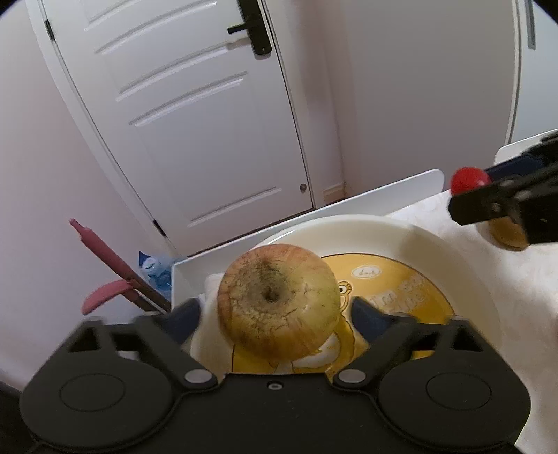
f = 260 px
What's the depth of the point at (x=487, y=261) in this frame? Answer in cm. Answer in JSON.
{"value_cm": 17.5}

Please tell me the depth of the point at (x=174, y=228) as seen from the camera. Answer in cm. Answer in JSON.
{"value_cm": 120.8}

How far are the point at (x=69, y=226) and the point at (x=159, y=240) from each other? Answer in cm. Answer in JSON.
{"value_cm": 61.0}

